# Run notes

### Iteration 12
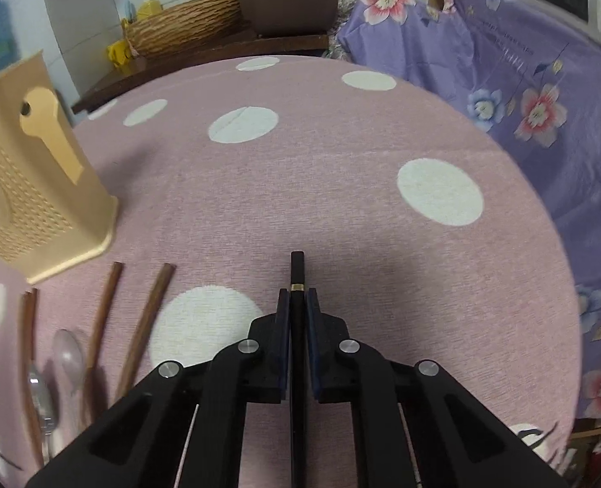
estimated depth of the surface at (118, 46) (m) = 0.545
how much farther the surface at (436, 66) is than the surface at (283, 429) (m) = 0.329

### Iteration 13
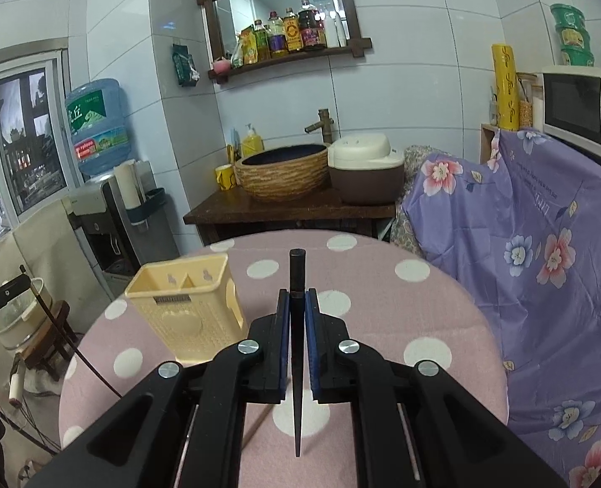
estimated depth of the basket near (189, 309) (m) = 0.288
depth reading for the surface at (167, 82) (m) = 0.776
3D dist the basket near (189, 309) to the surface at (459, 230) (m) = 0.700
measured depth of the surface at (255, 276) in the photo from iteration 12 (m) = 0.142
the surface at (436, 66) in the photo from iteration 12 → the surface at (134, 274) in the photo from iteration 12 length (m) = 0.665
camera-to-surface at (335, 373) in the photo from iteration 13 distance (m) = 0.072
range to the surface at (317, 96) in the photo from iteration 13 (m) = 1.016
